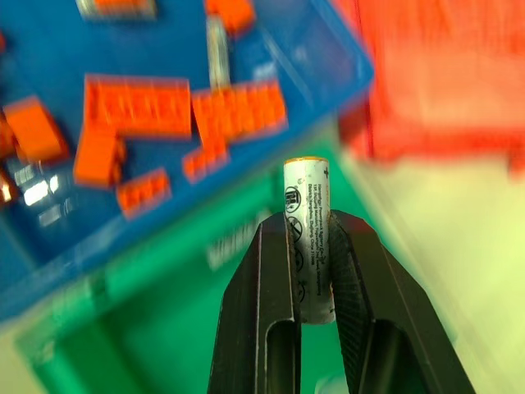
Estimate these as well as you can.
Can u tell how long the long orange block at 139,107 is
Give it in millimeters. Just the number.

62

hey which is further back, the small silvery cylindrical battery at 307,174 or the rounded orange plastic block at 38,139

rounded orange plastic block

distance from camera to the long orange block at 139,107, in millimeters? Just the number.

196

